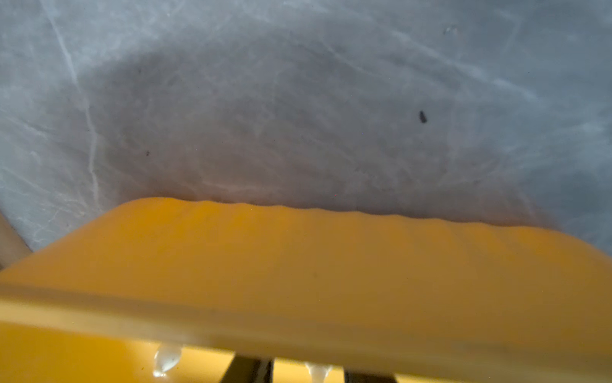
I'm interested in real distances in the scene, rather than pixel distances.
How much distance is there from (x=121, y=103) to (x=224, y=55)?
48 mm

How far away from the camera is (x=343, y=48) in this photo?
0.084m

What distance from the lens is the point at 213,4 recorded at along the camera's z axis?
0.082 meters

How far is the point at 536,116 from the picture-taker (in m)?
0.087

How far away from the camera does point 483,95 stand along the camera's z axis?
0.281 feet

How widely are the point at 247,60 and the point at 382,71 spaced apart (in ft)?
0.156

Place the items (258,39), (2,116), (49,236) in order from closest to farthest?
(258,39) → (2,116) → (49,236)

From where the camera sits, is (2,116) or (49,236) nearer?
(2,116)

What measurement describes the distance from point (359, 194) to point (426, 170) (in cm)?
2.7

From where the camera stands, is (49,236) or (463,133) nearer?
(463,133)

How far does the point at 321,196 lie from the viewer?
10.9 centimetres

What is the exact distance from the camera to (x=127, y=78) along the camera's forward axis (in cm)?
9.7

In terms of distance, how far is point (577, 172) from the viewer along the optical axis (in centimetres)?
9.3

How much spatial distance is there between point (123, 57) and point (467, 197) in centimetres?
14.1

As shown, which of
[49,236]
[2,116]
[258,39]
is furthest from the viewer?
[49,236]

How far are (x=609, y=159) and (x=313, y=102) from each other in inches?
4.22

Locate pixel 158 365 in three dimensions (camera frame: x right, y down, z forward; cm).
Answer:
(-5.9, 6.5, 10.8)

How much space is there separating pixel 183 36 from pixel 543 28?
0.385 ft

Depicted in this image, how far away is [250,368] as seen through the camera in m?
0.069

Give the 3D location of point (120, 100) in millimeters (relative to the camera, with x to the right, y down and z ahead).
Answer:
(-74, -34, 101)

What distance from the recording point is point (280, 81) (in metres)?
0.091

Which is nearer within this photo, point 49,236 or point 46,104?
point 46,104

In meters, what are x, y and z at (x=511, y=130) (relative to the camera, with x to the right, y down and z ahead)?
(0.073, -0.020, 0.090)
